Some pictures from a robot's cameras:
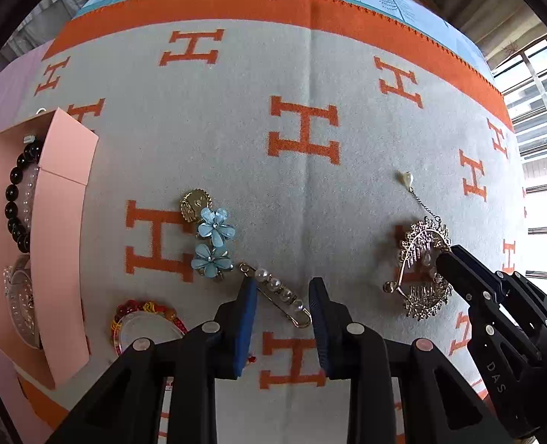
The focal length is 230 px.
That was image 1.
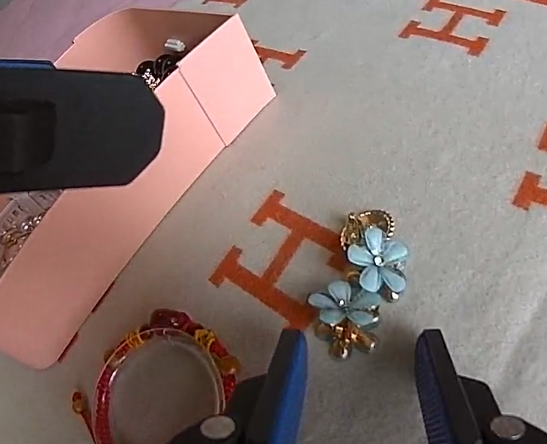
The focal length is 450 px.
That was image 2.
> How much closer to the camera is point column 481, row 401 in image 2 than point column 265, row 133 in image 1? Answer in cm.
5.2 cm.
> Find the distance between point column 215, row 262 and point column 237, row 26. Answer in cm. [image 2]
9.8 cm.
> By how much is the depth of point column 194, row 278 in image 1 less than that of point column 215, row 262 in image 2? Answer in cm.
4.8 cm.
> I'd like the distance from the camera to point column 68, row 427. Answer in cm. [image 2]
15.8 cm.
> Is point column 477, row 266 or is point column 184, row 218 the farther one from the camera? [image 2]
Point column 184, row 218.
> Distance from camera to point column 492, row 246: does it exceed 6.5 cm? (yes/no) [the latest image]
Yes.
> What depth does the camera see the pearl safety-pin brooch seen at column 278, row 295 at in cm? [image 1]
12.8 cm.
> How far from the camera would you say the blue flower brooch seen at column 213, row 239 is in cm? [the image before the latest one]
11.3 cm.
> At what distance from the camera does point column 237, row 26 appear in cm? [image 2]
17.9 cm.
